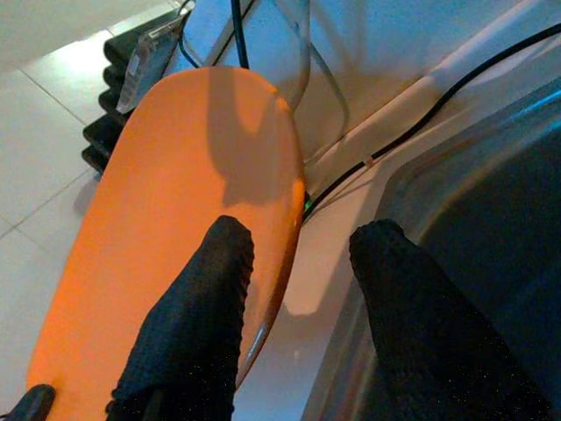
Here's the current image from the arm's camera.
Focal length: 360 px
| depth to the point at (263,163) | 171 millimeters |
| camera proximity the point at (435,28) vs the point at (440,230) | The point at (440,230) |
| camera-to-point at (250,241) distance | 93 millimeters |
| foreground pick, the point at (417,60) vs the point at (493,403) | The point at (493,403) |
